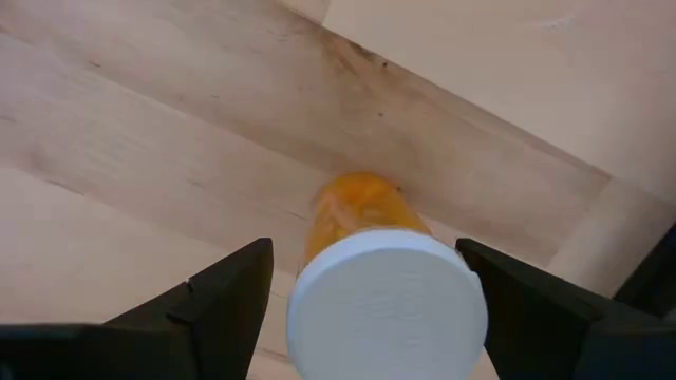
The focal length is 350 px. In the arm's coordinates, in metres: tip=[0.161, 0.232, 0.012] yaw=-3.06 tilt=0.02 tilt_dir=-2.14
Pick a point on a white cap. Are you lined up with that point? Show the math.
White cap: pixel (388, 316)
Spot straight below the gripper: (368, 250)
Error right in the image ≈ 0.001 m
Error up in the image ≈ 0.005 m (as if seen from straight overhead; perspective puts the point's pixel below the landing spot)
Image right, in the arm's axes = (cos(yaw), sin(yaw)) = (cos(-3.06), sin(-3.06)) = (-0.997, -0.082)
Image up, in the arm's axes = (-sin(yaw), cos(yaw)) = (0.082, -0.997)
Move = error right × image right + error up × image up = 0.001 × (-0.997, -0.082) + 0.005 × (0.082, -0.997) = (-0.001, -0.005) m
Target = tip + move = (0.161, 0.232) + (-0.001, -0.005) = (0.160, 0.227) m
Distance to move = √((-0.001)² + (-0.005)²) = 0.005 m
Lined up (within 0.02 m)? 0.005 < 0.02, so yes
